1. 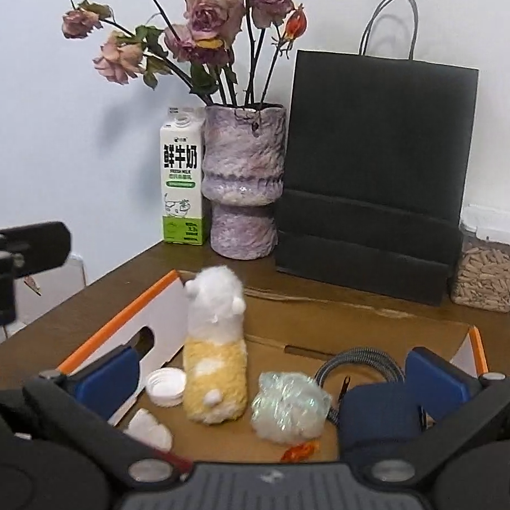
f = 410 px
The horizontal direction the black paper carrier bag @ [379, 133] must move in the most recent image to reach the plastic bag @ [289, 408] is left.
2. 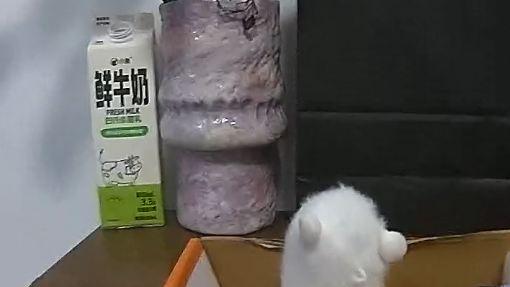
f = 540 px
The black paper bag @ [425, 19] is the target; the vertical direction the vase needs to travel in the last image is up.
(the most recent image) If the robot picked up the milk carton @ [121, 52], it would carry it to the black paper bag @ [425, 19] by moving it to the right in the frame.
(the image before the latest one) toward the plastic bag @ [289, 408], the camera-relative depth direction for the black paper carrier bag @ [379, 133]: closer
